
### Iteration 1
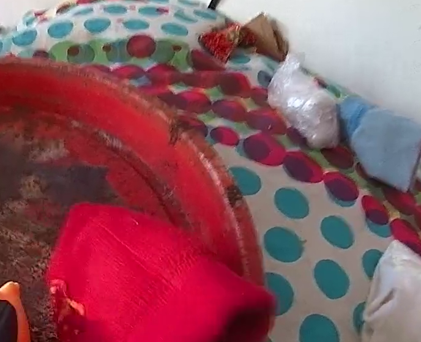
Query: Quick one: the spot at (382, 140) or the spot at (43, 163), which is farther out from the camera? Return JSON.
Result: {"value": "spot at (382, 140)"}
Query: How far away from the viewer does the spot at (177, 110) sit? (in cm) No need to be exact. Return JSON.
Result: {"value_cm": 28}
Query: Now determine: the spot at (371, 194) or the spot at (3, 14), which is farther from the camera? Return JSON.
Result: {"value": "spot at (3, 14)"}

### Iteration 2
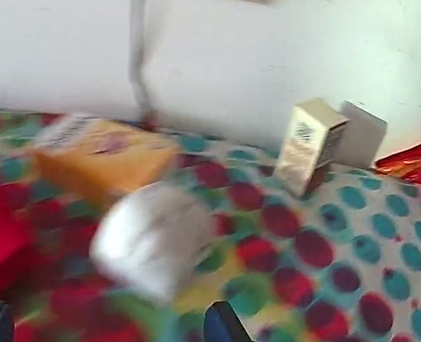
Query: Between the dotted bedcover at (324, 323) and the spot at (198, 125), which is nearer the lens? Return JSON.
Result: {"value": "dotted bedcover at (324, 323)"}
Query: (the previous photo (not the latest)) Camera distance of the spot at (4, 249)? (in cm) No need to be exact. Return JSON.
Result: {"value_cm": 17}
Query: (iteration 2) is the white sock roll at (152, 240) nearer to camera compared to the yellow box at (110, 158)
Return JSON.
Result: {"value": true}

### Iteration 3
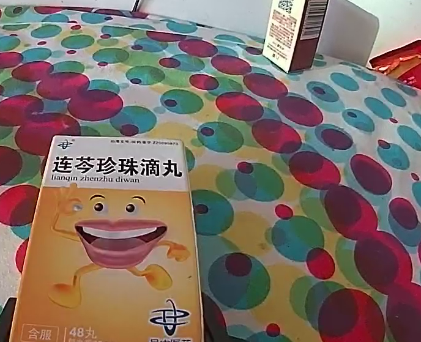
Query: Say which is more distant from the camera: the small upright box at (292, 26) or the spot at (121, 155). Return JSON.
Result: {"value": "small upright box at (292, 26)"}
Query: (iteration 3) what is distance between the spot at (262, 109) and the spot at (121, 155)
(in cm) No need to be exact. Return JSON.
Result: {"value_cm": 12}
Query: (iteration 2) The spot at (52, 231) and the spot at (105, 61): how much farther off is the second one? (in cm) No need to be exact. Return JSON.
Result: {"value_cm": 6}
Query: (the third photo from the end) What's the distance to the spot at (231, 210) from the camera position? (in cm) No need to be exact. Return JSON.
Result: {"value_cm": 17}
